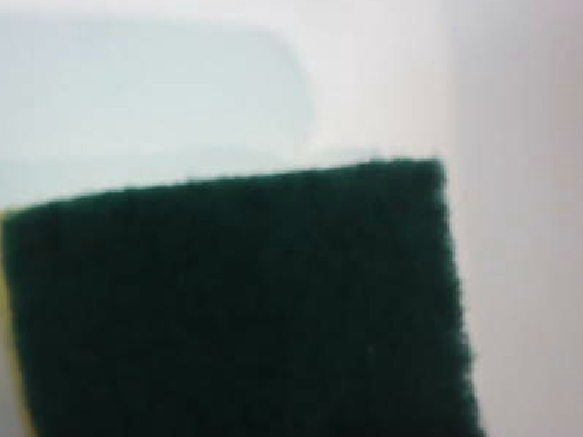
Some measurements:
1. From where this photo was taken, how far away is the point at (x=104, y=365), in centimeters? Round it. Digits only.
8
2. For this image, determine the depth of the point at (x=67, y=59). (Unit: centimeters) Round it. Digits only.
11
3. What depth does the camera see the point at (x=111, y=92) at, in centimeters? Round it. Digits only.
11
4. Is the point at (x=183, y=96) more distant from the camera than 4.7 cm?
yes
